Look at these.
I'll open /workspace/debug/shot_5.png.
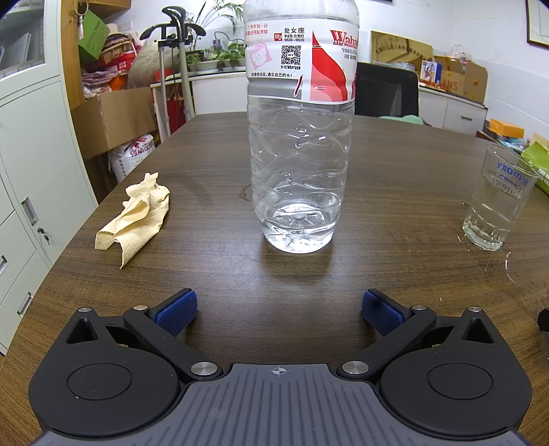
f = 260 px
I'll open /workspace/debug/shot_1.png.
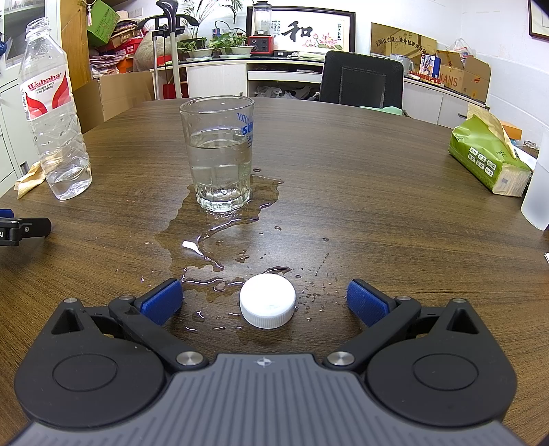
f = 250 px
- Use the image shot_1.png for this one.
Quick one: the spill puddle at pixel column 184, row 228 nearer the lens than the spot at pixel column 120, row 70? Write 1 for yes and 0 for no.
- 1
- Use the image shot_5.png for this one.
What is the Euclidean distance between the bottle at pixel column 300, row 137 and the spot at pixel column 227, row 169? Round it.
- 8 in
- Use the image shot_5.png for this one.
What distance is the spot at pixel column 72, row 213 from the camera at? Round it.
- 33 in
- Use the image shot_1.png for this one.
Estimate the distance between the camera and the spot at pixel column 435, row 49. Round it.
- 55 in
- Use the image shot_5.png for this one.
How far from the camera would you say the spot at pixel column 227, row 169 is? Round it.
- 12 in
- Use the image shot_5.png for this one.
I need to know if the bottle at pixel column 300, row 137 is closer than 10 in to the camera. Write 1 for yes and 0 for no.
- 1
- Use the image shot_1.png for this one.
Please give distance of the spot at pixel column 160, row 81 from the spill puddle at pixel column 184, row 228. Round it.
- 70 in
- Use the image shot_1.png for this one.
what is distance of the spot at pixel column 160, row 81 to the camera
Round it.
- 59 in
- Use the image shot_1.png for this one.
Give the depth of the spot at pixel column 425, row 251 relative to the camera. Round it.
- 7 in
